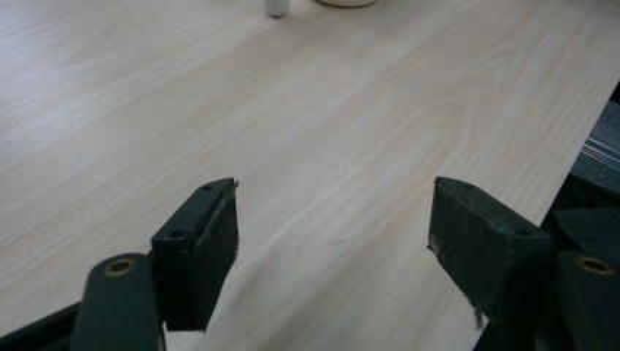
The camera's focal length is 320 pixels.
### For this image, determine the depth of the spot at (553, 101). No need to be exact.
The depth is 19cm.

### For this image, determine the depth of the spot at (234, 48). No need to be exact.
The depth is 20cm.

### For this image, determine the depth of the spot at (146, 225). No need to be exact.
The depth is 13cm.

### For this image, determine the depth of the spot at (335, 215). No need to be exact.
The depth is 14cm.

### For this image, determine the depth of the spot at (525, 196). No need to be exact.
The depth is 15cm.

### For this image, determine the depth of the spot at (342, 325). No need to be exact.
The depth is 11cm.

